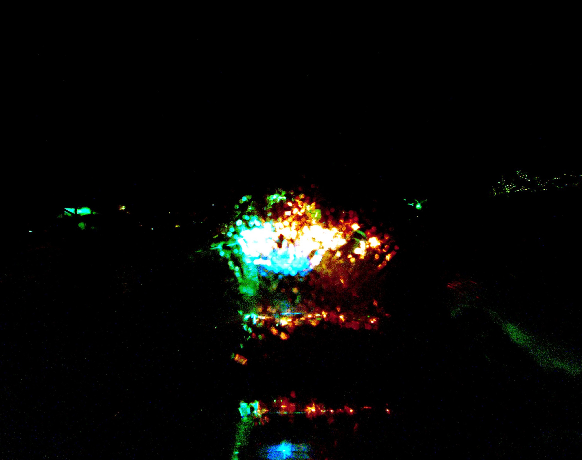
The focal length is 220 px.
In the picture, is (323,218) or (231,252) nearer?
(231,252)

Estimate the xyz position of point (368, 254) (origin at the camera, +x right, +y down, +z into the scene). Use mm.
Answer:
(3441, 1174, 10234)

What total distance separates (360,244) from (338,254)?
118 cm

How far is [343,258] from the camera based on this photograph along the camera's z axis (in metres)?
10.4

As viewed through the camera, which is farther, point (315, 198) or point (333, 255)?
point (315, 198)

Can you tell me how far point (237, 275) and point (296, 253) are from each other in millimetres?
2538

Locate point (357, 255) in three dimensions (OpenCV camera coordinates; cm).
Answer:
(291, 123, 1015)

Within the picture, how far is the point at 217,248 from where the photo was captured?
20367mm

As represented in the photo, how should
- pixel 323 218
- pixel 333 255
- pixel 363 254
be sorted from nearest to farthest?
pixel 363 254
pixel 333 255
pixel 323 218

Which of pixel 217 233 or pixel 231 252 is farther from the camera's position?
pixel 217 233

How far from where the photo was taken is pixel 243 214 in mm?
15818

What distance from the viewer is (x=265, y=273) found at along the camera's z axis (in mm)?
6223

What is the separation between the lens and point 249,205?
15.9 m

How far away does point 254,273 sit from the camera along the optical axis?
20.3 ft

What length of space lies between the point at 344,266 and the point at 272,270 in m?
4.46

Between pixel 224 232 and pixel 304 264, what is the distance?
99.6 ft

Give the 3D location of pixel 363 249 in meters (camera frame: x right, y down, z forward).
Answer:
(3.21, 0.96, 10.22)

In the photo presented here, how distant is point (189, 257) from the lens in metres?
12.7

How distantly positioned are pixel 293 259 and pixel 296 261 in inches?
4.0

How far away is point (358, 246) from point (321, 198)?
40.6m

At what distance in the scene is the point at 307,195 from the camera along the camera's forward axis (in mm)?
50164

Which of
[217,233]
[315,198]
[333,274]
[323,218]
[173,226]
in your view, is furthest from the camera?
[315,198]

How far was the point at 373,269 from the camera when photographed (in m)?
8.25
